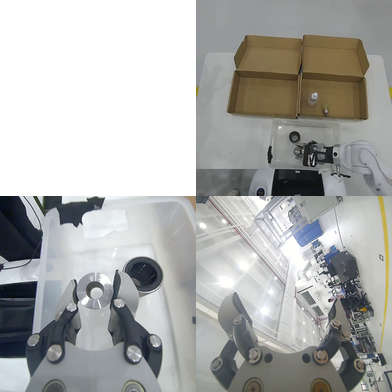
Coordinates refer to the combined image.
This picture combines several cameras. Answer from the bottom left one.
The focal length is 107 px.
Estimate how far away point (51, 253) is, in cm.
14.0
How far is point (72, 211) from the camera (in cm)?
14.6
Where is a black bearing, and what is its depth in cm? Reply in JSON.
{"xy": [144, 276], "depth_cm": 16.3}
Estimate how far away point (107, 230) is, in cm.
24.1
